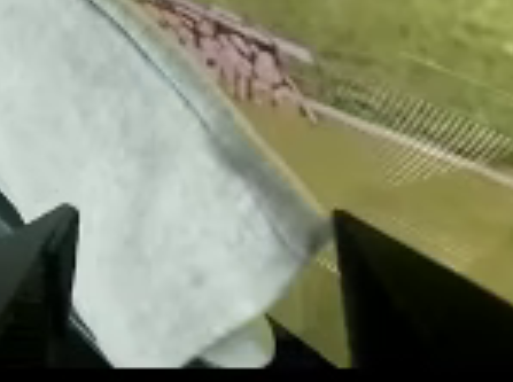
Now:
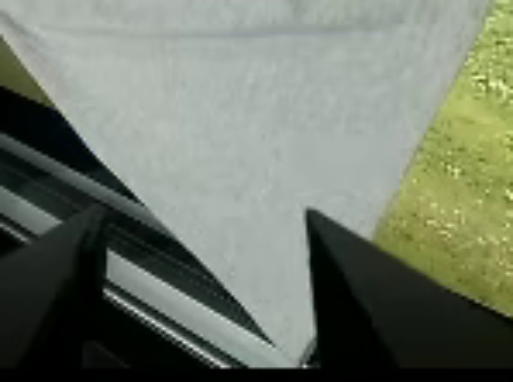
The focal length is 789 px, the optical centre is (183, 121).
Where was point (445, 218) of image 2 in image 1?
out of view
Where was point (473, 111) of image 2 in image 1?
out of view
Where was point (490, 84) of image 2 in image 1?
out of view
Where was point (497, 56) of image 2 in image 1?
out of view
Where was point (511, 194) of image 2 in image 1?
out of view
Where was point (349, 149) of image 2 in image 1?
hidden
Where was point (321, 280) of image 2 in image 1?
on the gripper
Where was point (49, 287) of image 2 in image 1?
on the gripper
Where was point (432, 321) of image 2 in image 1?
on the gripper
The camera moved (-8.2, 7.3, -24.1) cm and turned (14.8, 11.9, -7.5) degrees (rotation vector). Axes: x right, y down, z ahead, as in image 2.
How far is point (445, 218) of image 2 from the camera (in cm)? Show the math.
Match in image 1: out of view, so can't triangulate
Depth by eye: about 37.1 cm
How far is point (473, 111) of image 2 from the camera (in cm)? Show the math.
Match in image 1: out of view, so can't triangulate
Depth by eye: about 34.9 cm
